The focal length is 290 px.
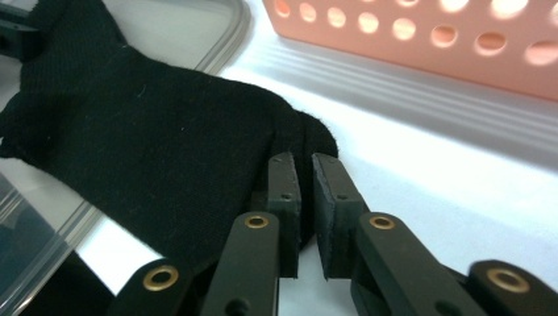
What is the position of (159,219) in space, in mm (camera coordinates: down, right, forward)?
(22, -44, 105)

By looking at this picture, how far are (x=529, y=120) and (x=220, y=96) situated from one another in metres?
0.125

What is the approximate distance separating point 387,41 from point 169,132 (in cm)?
10.5

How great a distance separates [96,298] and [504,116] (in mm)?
180

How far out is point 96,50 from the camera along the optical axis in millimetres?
190

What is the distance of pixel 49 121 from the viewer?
16.4 centimetres

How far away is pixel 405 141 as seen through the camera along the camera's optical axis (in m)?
0.115

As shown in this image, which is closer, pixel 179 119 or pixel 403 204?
pixel 403 204

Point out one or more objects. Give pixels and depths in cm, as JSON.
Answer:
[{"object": "sock", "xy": [145, 132], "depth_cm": 13.9}]

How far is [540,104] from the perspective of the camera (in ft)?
0.352

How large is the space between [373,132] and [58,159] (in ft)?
0.536

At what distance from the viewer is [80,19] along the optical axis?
21.1 cm

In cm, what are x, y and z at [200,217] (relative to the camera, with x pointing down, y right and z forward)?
(2.1, -2.7, 10.0)

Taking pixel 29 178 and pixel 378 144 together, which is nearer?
pixel 378 144

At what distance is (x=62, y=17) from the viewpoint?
8.47 inches

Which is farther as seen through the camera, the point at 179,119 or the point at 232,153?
the point at 179,119

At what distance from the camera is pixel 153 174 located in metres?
0.120

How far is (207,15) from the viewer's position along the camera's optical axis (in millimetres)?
191
